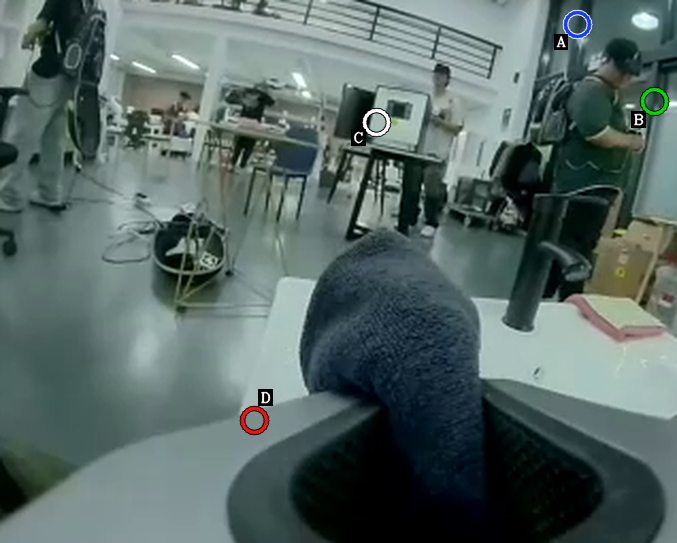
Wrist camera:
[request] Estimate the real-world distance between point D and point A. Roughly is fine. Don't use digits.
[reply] Five hundred eighty-six centimetres.
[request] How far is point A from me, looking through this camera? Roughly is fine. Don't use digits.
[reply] Three hundred five centimetres.
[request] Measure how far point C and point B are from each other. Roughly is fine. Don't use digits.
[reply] Three hundred sixteen centimetres.
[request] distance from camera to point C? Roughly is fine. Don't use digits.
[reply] Two hundred twenty-eight centimetres.
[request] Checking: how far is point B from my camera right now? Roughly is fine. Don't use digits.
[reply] Two hundred seven centimetres.
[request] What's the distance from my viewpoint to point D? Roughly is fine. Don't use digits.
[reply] Seven centimetres.
